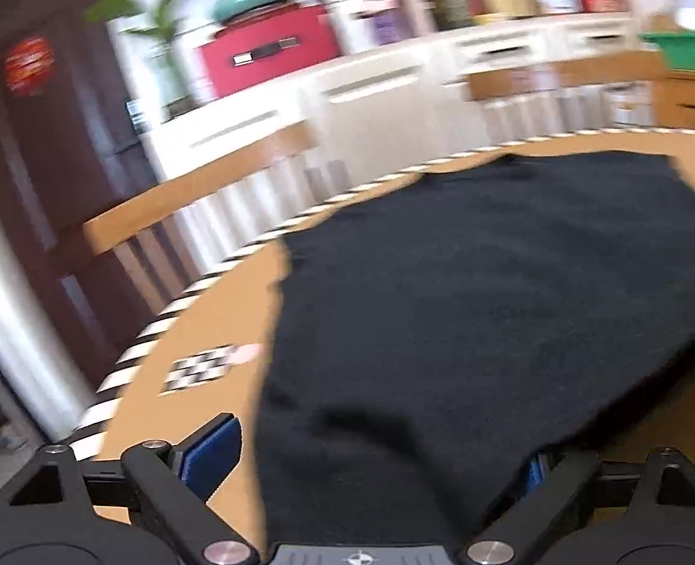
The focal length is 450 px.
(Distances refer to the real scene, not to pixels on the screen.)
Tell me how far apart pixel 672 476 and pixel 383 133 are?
132.1 centimetres

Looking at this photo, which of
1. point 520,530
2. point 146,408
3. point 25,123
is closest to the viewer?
point 520,530

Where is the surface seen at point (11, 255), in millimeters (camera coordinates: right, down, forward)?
(-1619, -170, 1734)

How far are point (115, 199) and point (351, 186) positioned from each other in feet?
3.540

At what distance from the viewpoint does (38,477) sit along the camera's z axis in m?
0.075

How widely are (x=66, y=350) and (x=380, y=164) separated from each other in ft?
5.764

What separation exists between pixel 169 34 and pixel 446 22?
907 millimetres

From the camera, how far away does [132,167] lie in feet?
5.548

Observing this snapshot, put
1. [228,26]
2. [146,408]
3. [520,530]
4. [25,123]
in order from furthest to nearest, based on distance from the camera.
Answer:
[25,123], [228,26], [146,408], [520,530]

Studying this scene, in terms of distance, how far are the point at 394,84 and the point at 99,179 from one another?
1271 mm

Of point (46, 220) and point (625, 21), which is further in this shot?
point (46, 220)

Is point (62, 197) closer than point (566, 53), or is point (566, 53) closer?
point (566, 53)

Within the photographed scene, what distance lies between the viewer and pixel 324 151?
1.301 meters

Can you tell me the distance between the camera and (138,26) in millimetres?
1281

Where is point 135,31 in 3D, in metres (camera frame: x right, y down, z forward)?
(-0.724, -0.878, 1.252)

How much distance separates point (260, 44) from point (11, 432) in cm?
231.0

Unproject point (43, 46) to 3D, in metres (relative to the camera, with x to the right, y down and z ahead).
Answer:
(-1.274, -1.028, 1.392)

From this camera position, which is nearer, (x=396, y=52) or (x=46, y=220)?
(x=396, y=52)

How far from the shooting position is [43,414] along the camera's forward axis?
177.5 cm

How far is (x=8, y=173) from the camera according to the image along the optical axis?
1.573 m

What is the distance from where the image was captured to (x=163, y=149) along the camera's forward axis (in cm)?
123.1

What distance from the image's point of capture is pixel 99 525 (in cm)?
5.9

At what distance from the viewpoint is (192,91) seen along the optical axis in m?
1.335
